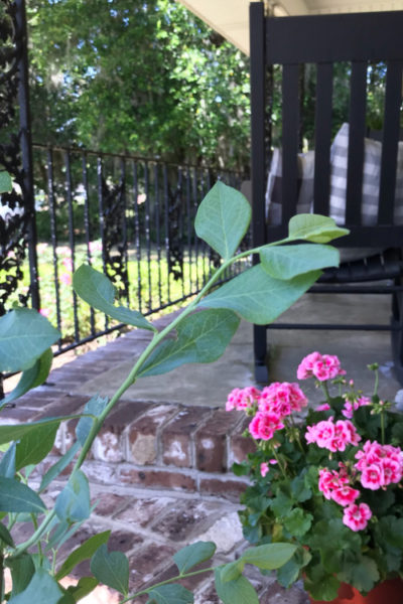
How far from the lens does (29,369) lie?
32cm

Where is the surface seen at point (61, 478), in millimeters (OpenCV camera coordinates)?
(-416, 527, 1744)

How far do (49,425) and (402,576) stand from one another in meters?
0.96

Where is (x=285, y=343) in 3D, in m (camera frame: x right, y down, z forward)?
(0.36, 0.18, 2.48)

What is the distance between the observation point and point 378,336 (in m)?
2.60

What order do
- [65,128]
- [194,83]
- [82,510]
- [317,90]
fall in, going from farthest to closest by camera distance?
[65,128] → [194,83] → [317,90] → [82,510]

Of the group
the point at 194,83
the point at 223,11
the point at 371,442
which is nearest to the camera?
the point at 371,442

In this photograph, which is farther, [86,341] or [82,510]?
[86,341]

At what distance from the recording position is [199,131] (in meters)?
10.9

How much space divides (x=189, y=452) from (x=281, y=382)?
1.60 feet

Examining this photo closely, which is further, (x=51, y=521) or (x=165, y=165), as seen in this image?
(x=165, y=165)

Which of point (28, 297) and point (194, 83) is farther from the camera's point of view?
point (194, 83)

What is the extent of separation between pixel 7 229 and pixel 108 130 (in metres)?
10.8

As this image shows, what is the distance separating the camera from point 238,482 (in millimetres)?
1591

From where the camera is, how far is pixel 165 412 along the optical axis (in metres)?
1.72

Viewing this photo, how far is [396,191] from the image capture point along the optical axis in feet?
6.34

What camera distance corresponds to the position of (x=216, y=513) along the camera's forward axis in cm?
155

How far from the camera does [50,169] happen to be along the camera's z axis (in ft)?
7.43

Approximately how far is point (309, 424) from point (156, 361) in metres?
0.97

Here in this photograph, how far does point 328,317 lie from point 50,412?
1.60 meters

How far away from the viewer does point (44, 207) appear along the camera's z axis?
13.7m

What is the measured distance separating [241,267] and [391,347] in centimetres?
401

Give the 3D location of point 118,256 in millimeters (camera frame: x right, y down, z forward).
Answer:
(-430, -237, 3027)
